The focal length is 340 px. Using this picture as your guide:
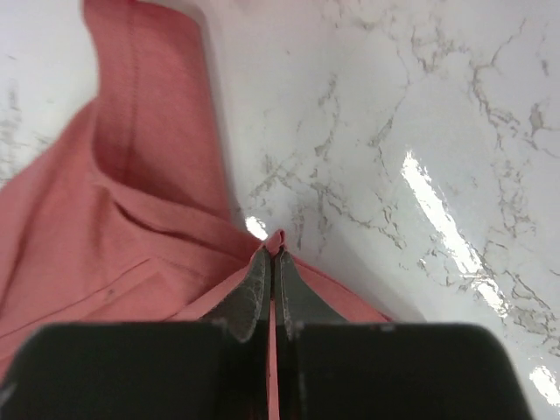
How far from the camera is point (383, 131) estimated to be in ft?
0.548

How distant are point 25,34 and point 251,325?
24.1cm

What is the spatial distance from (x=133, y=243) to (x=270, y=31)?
143 mm

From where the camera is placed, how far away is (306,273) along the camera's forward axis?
18.7 centimetres

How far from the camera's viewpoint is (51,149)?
0.678 ft

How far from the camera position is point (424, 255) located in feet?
0.569

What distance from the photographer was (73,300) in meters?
0.225

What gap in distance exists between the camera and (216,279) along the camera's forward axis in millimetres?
185

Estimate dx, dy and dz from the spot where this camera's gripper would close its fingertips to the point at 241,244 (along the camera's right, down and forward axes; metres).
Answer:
(-0.018, -0.003, 0.036)

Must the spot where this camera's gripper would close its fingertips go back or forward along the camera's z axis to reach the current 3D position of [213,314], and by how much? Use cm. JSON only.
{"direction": "back", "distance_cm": 6.8}

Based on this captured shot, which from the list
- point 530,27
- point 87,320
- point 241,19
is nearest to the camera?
point 530,27

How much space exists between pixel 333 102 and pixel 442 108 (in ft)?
0.166

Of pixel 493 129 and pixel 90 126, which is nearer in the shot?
pixel 493 129

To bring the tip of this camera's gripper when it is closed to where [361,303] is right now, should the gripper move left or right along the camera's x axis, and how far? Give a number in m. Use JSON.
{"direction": "right", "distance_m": 0.047}

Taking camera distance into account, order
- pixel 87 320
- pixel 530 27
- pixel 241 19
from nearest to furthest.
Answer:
1. pixel 530 27
2. pixel 241 19
3. pixel 87 320

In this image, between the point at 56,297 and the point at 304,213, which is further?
the point at 56,297

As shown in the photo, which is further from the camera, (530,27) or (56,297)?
(56,297)

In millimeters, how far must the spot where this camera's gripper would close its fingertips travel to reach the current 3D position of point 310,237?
43

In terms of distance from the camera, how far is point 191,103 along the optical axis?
176 millimetres

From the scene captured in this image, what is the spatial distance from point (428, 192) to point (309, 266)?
72 millimetres

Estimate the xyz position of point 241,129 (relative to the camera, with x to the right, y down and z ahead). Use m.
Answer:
(-0.020, -0.044, 0.185)

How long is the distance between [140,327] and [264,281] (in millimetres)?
73

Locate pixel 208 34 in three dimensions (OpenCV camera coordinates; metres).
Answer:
(-0.037, -0.093, 0.179)

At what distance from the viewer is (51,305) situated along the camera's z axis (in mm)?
231

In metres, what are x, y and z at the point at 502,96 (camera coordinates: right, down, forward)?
(0.101, -0.051, 0.152)

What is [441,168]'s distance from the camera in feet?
0.537

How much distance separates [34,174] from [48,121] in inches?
1.38
